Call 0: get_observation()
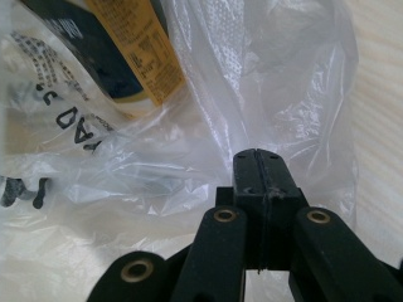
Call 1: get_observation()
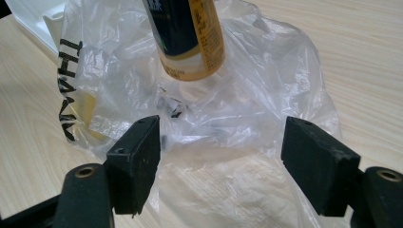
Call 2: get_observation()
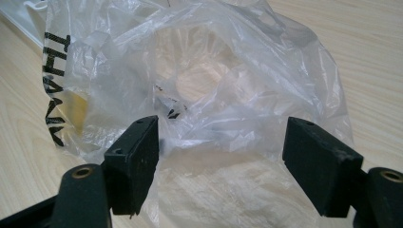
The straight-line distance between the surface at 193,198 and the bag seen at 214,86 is 123 mm.
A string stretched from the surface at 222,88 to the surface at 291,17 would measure 183 mm.
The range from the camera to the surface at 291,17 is 302 mm.
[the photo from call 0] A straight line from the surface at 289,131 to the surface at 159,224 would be 94 mm long.
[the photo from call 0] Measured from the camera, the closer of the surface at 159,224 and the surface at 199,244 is the surface at 199,244.
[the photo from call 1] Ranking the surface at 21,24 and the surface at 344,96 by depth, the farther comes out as the surface at 21,24.
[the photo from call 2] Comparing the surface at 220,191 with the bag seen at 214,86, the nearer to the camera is the surface at 220,191.
